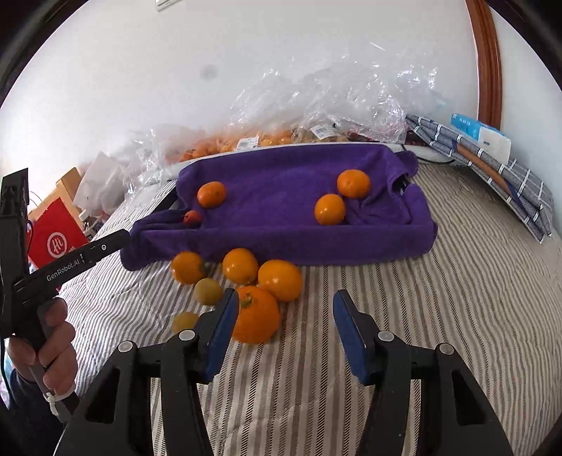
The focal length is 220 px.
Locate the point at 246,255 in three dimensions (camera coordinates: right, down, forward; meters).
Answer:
(-0.033, 0.014, 0.185)

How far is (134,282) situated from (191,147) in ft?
1.14

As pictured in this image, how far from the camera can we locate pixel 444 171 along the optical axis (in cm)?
29.1

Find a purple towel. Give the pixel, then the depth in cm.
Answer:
(281, 182), 30.6 cm

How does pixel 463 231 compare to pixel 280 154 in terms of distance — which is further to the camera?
pixel 280 154

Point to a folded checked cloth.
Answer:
(492, 165)

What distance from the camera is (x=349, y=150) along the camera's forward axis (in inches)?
12.12

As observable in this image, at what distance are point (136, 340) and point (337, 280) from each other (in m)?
0.20

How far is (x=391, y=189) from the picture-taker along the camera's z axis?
218mm

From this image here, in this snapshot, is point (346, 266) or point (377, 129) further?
point (377, 129)

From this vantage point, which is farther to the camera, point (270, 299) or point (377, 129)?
point (377, 129)

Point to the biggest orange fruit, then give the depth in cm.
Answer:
(255, 315), 13.5 cm

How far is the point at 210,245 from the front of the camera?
20.2 centimetres

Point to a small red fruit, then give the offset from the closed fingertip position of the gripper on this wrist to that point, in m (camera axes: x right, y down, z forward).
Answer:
(192, 218), offset (-0.116, -0.062, 0.122)

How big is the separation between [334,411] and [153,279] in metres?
0.23

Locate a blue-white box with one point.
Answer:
[481, 135]

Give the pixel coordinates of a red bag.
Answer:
(56, 239)

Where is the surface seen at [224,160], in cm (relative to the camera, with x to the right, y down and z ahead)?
(-10.6, -13.7, 35.3)

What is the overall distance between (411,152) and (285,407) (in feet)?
1.18

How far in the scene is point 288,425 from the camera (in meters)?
0.10

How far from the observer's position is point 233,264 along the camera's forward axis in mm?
180

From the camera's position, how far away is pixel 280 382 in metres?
0.12

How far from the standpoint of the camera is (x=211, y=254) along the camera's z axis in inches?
8.25
